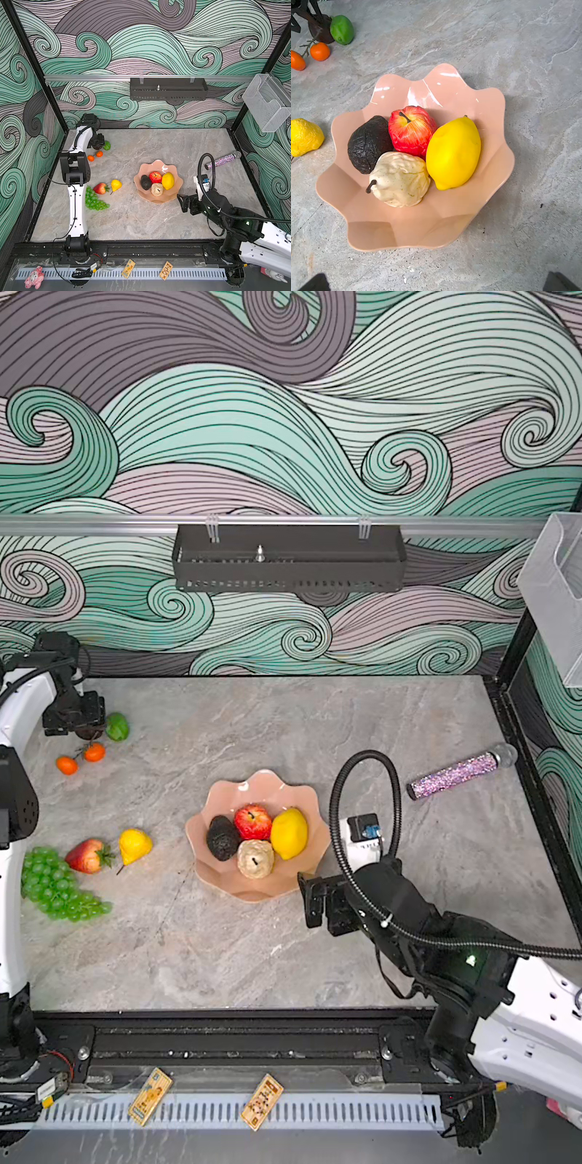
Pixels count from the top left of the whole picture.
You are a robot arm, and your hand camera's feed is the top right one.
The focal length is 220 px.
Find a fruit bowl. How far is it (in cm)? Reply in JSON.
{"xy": [419, 231], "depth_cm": 24.4}
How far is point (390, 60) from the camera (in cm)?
46.5
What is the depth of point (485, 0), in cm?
48.2
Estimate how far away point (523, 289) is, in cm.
23.3
